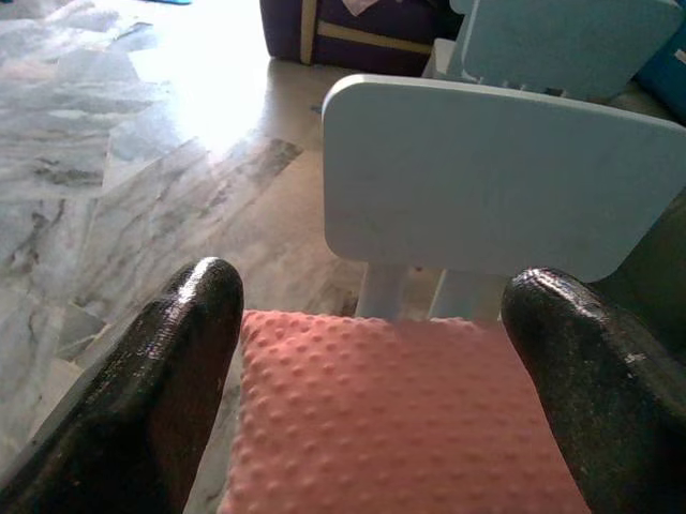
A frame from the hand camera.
<question>For point <466, 139> and point <213, 186>, which is farther from the camera?</question>
<answer>point <213, 186></answer>
<question>how about the pillow at <397, 419>, is it farther than 27 centimeters from the camera
(yes/no)</question>
<answer>yes</answer>
<question>Report the depth value at point <254, 493>. Use cm.</question>
<answer>35.0 centimeters</answer>
